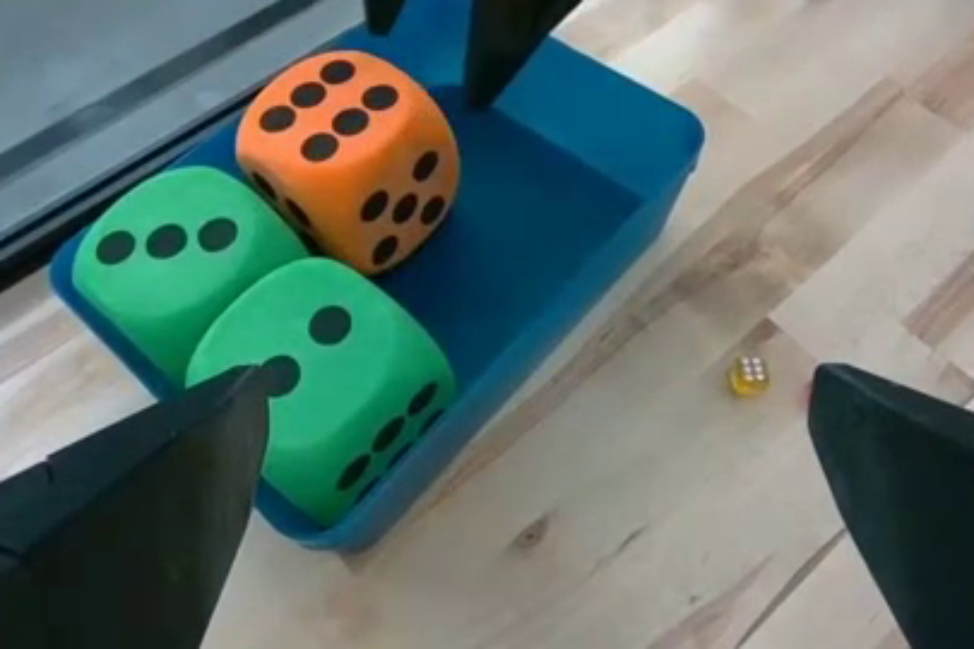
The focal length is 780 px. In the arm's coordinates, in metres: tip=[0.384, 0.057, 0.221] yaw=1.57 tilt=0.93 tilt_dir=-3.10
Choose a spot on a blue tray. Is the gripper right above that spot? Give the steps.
Blue tray: at (648, 143)
Where the gripper would land: (535, 634)
Gap right in the image: about 0.065 m
Gap up in the image: about 0.220 m
Image right, in the arm's axes = (cos(yaw), sin(yaw)) = (cos(1.57), sin(1.57)) = (0.001, 1.000)
Image up, in the arm's axes = (-sin(yaw), cos(yaw)) = (-1.000, 0.001)
Move = gap right * image right + gap up * image up = 0.065 * (0.001, 1.000) + 0.220 * (-1.000, 0.001) = (-0.220, 0.065) m
Target = tip + move = (0.384, 0.057) + (-0.220, 0.065) = (0.164, 0.122) m
Distance to move = sqrt((-0.220)^2 + 0.065^2) = 0.229 m
Lined up (within 0.02 m)? 0.229 >= 0.02, so no
